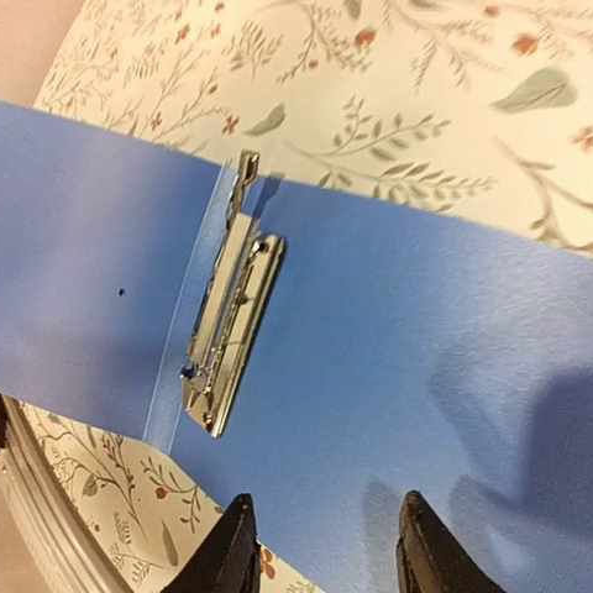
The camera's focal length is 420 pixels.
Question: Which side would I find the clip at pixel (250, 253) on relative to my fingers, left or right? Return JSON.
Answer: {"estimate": "left"}

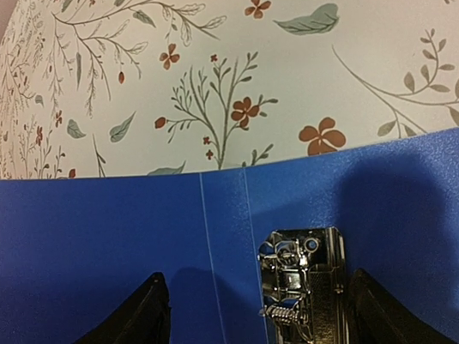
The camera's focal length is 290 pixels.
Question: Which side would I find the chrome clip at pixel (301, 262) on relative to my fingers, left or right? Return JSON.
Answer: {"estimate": "right"}

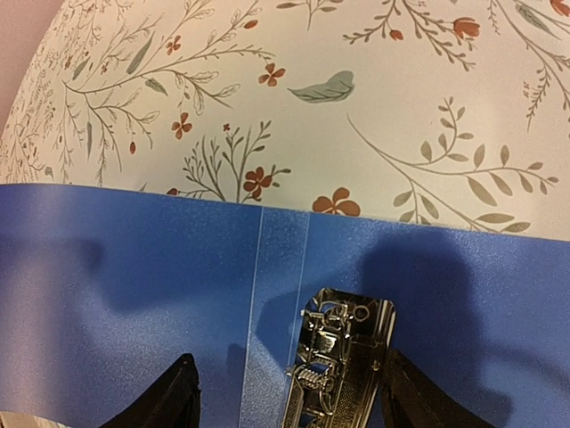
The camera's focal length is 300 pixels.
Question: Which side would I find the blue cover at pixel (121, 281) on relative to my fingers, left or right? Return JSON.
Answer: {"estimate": "left"}

